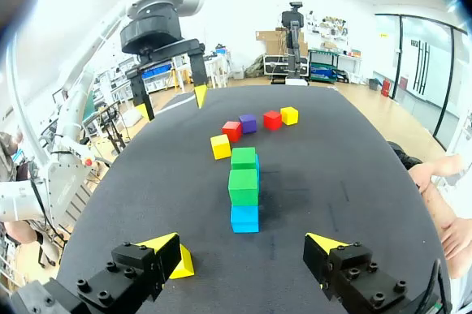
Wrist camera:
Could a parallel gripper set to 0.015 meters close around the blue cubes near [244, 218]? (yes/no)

no

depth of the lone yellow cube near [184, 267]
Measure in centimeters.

approx. 14.5 centimeters

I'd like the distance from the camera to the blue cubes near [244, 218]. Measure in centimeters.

approx. 18.4 centimeters

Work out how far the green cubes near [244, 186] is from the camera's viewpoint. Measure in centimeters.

approx. 17.6 centimeters

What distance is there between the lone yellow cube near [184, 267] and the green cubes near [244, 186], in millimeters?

approx. 105 millimeters

